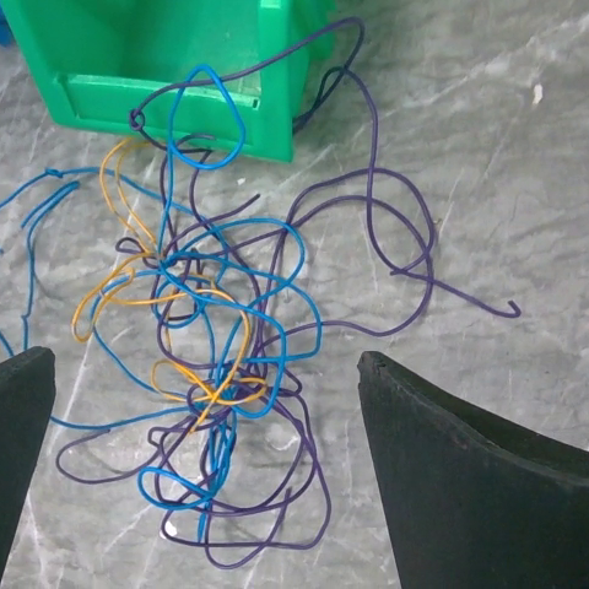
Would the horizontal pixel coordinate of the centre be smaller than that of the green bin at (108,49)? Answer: no
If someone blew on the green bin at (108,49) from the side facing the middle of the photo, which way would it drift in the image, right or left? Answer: left
